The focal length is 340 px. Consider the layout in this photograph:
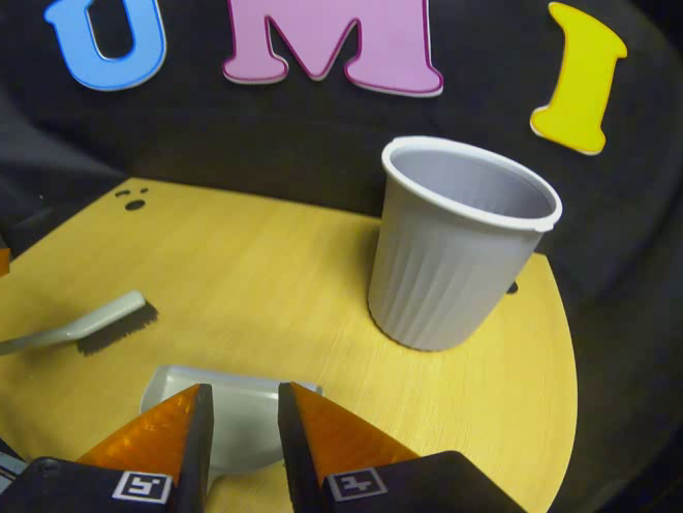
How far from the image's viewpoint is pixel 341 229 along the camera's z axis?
25.87 inches

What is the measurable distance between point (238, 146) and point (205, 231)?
20.5cm

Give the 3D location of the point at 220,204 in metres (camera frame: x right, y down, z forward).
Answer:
(-0.269, -0.135, 0.698)

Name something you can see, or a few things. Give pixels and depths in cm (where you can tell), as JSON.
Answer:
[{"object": "grey dustpan", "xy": [241, 432]}, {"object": "round wooden table", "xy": [250, 272], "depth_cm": 54.0}, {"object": "small grey broom", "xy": [74, 333], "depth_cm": 32.8}, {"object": "white ribbed garbage bin", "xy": [453, 250], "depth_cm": 32.0}]

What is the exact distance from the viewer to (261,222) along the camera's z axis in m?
0.65

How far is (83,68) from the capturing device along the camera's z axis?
0.41 meters

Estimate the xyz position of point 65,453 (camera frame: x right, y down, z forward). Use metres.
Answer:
(-0.313, 0.298, 0.232)

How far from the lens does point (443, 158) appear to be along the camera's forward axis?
48.2 cm

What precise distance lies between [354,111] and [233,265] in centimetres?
36.0

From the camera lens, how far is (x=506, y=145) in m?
0.47

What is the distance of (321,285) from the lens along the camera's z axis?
0.53m

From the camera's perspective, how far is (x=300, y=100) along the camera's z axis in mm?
476

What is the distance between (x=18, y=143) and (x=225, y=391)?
0.82 metres

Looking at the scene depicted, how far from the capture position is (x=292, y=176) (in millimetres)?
614

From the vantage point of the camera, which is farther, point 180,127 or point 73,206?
point 73,206

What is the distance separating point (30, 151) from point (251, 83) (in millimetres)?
608

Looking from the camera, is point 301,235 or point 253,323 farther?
point 301,235

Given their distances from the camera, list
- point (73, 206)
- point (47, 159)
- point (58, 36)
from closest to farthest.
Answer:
1. point (58, 36)
2. point (47, 159)
3. point (73, 206)
